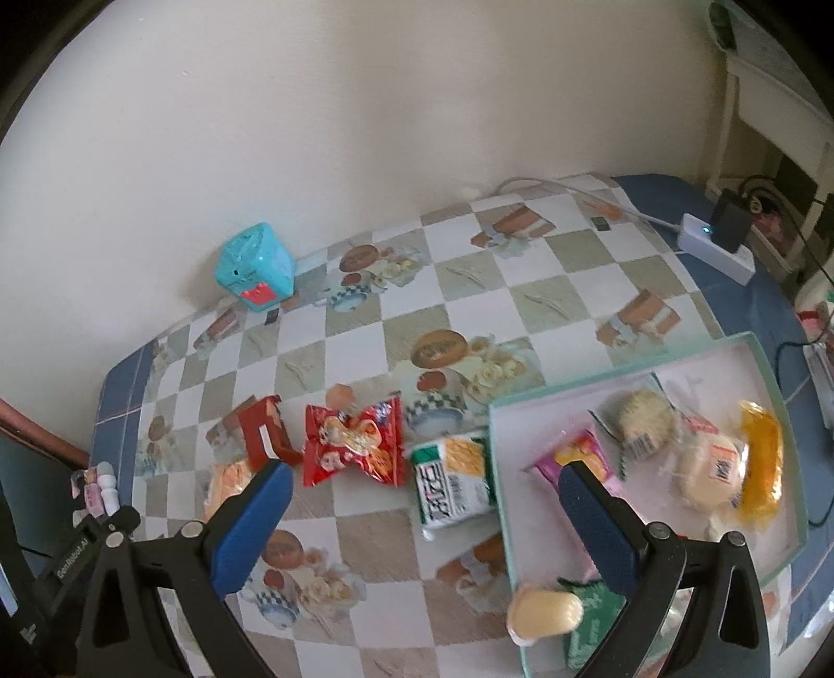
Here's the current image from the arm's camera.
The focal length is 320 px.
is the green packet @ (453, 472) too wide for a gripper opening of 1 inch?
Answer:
Yes.
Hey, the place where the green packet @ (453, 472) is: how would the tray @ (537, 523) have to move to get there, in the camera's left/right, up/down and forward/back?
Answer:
Left 2.5 inches; up 1.7 inches; forward 0.5 inches.
